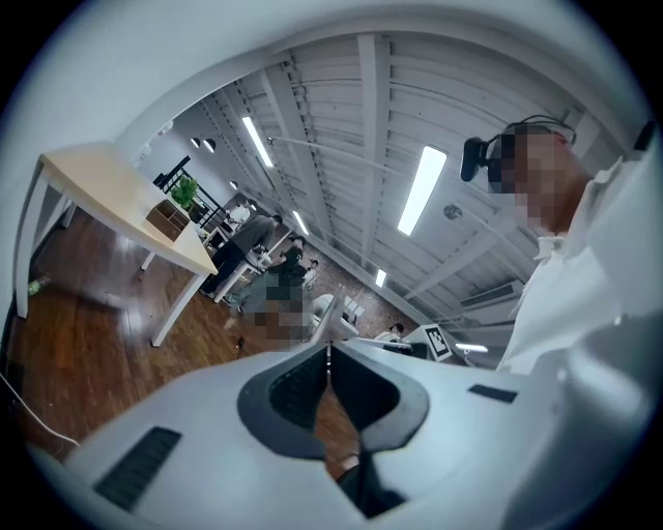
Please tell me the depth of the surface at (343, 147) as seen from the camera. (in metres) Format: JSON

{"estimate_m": 2.062}

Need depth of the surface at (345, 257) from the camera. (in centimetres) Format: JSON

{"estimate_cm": 511.2}

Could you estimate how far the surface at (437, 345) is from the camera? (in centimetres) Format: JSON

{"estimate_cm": 21.8}

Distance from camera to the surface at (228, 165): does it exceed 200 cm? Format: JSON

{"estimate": true}

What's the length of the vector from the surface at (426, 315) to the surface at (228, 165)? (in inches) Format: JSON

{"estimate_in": 343.1}

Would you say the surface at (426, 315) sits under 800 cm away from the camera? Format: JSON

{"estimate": true}

